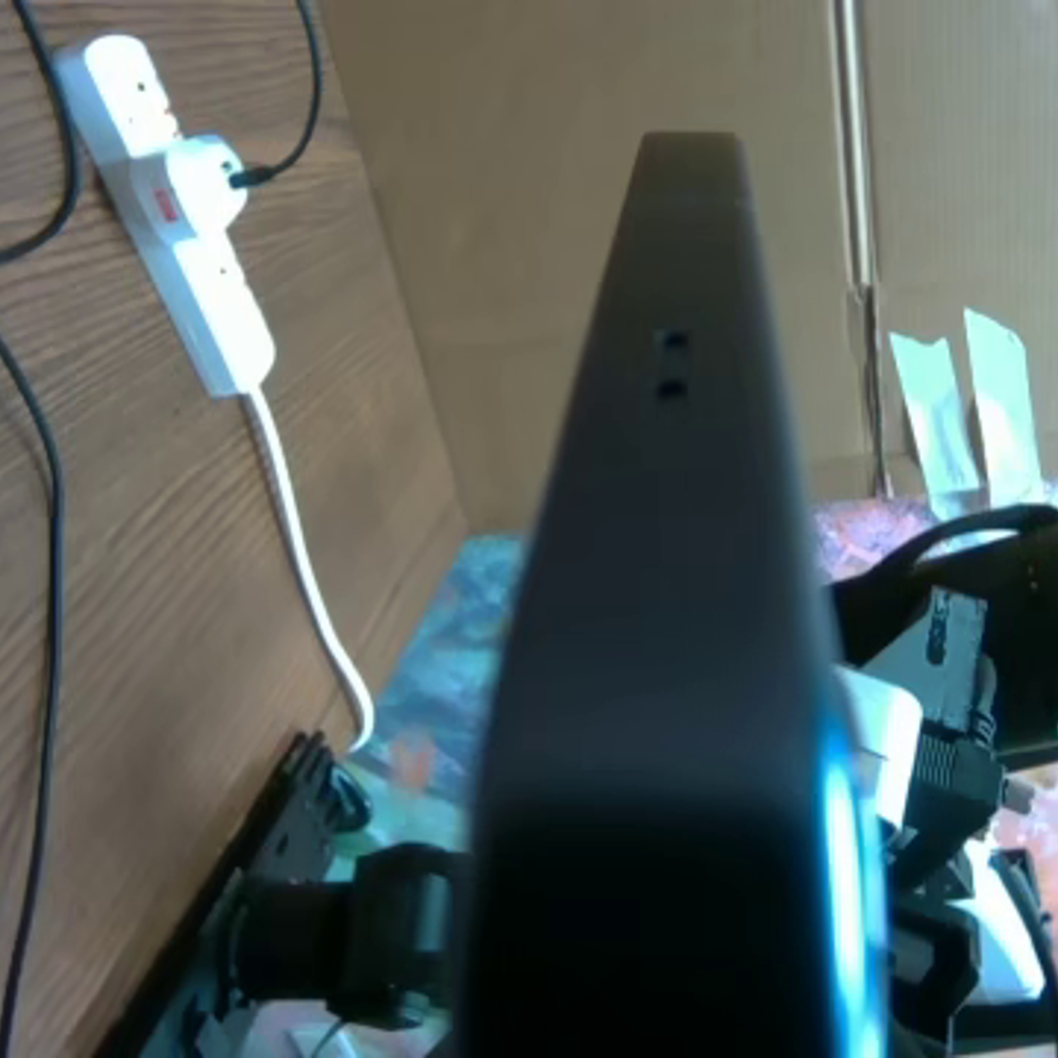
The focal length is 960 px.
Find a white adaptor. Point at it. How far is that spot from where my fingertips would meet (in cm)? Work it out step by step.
Where the fingertips would meet: pixel (633, 869), depth ≈ 9.5 cm
White adaptor: pixel (166, 174), depth ≈ 51.3 cm
Ahead = object depth − fingertip depth = 51.3 − 9.5 = 41.8 cm
Right of the fingertips ≈ -25.7 cm
Down from the fingertips ≈ -22.7 cm
Distance = √(ahead² + right² + down²) = √(41.8² + (-25.7)² + (-22.7)²) = 54.1 cm
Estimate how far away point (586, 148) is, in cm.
84.6
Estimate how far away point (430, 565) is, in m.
0.918
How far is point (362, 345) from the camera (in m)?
0.827
